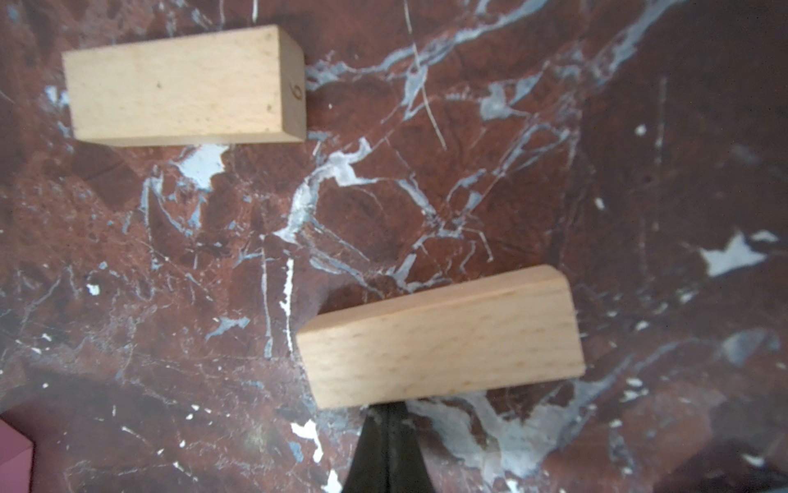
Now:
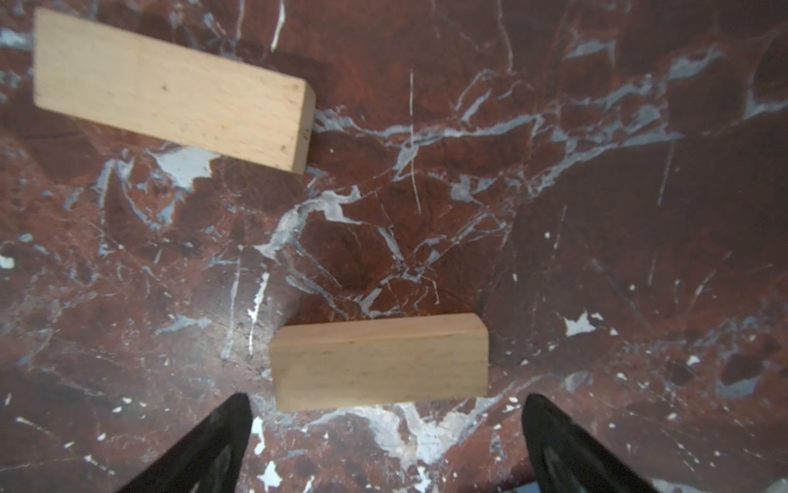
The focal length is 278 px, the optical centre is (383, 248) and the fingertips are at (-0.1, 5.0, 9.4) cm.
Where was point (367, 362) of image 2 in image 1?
[407, 341]
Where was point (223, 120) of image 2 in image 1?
[211, 98]
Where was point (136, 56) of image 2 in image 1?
[134, 64]
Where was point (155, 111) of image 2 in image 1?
[156, 112]
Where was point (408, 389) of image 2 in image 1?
[466, 372]
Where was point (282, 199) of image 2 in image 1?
[291, 175]
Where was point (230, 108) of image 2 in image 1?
[214, 83]
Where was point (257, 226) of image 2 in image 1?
[273, 211]
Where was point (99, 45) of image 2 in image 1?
[107, 66]
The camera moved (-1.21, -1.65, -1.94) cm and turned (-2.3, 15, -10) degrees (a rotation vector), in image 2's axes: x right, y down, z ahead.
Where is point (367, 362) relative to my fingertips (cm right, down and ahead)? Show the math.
In image 1: (407, 341)
Lens distortion: small
With the camera's turn undone = (407, 341) rotated by (2.3, -15, 10) degrees = (318, 327)
Shift in x = 318 - 367 = -49 px
Pixels from centre = 318 - 383 = -65 px
Depth = (focal length × move right - pixels from centre × move ahead) / shift = (278 × (-1.21) - (-65) × (-1.94)) / (-49) = (-336.38 - 126.1) / (-49) = -462.48 / (-49) = 9.4 cm
Right of the camera ≈ -0.5 cm
Down from the camera ≈ 3.6 cm
Offset = (right, down, depth) - fingertips = (-0.5, 3.6, 9.4) - (-0.1, 5.0, 9.4) = (-0.4, -1.4, 0.0) cm
Between the fingers? maybe
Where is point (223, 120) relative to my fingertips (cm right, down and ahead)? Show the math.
In image 1: (211, 98)
Lens distortion: small
With the camera's turn undone = (211, 98) rotated by (2.3, -15, 10) degrees = (122, 5)
Shift in y = 5 - 120 = -115 px
Pixels from centre = 5 - 248 = -243 px
Depth = (focal length × move down - pixels from centre × move ahead) / shift = (278 × (-1.65) - (-243) × (-1.94)) / (-115) = (-458.7 - 471.42) / (-115) = -930.12 / (-115) = 8.1 cm
Right of the camera ≈ -4.7 cm
Down from the camera ≈ -3.5 cm
Offset = (right, down, depth) - fingertips = (-4.7, -3.5, 8.1) - (-0.1, 5.0, 9.4) = (-4.6, -8.5, -1.3) cm
Between the fingers? no
